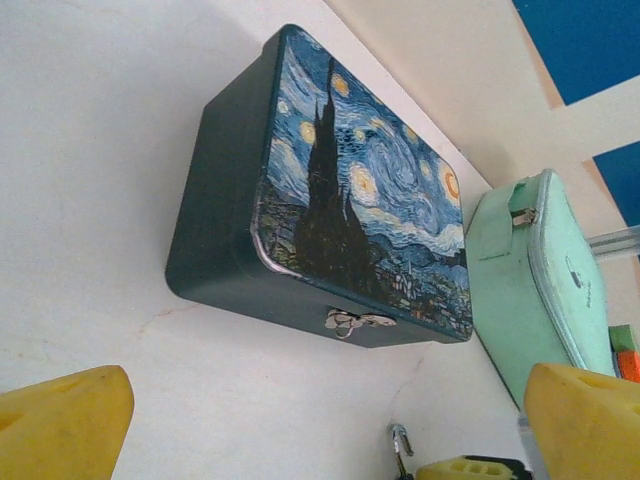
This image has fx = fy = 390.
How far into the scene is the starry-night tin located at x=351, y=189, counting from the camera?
7.4 in
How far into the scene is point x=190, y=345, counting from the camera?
7.4 in
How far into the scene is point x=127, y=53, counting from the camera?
8.0 in
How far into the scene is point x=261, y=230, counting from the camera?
5.5 in
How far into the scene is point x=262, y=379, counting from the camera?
8.3 in
